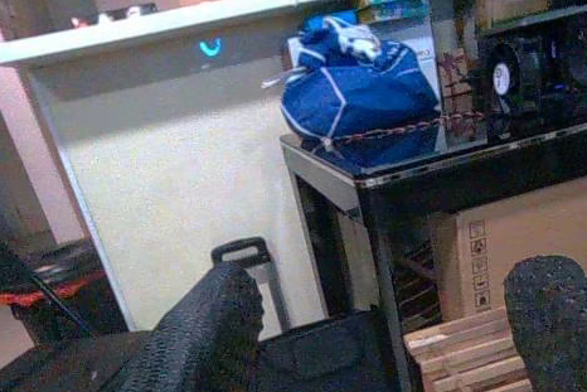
nearer of the bag at (x=357, y=82) and the rubbish bin at (x=27, y=300): The bag.
the bag at (x=357, y=82) measured width: 26.9 cm.
the bag at (x=357, y=82)–the rubbish bin at (x=27, y=300) distance: 106.4 cm.
